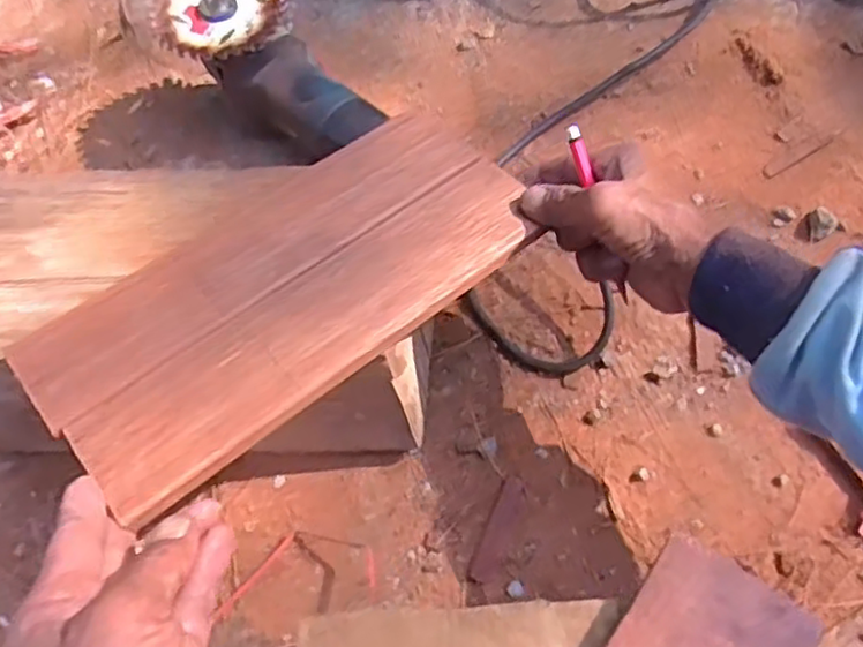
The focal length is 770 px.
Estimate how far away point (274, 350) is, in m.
0.411
